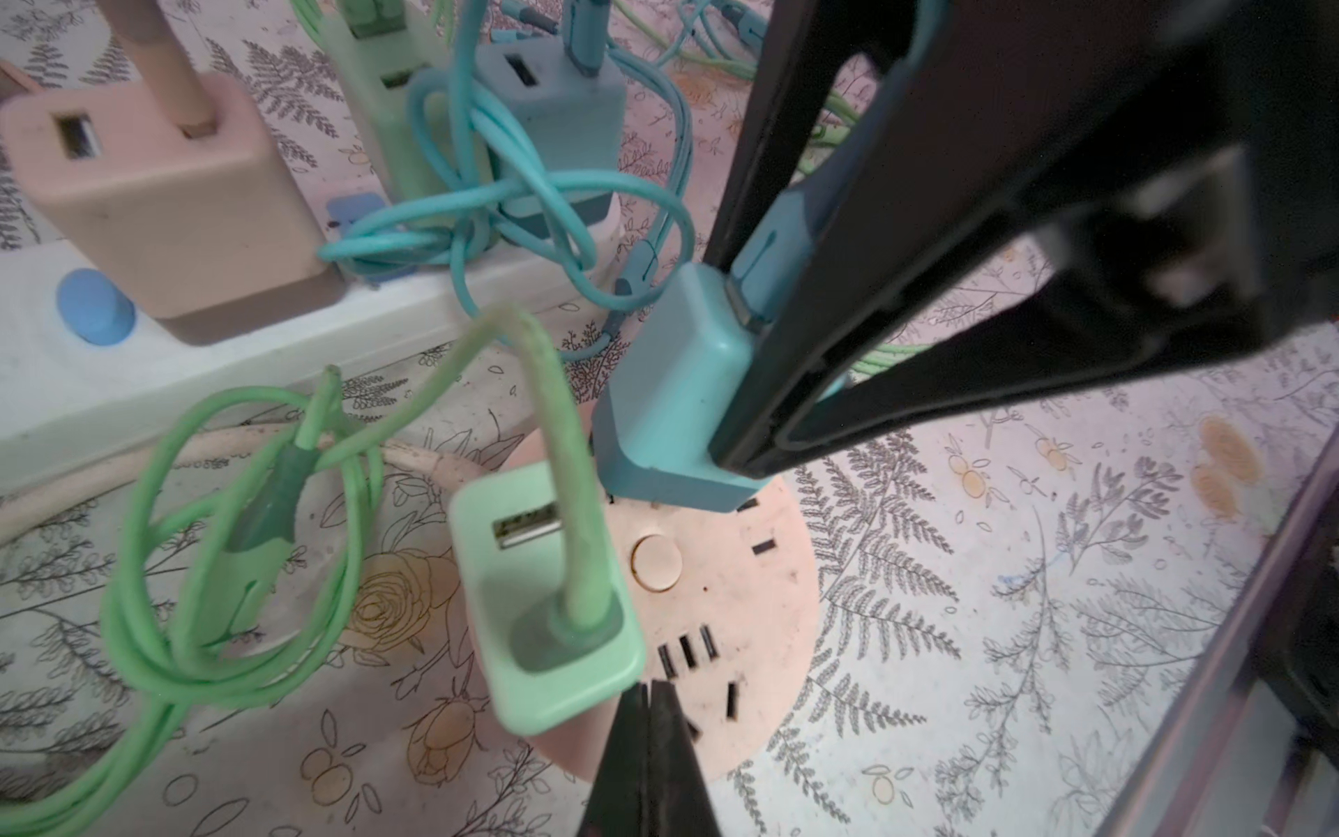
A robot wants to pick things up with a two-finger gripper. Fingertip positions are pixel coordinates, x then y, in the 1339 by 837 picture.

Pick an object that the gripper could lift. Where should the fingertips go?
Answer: [[121, 514], [393, 545]]

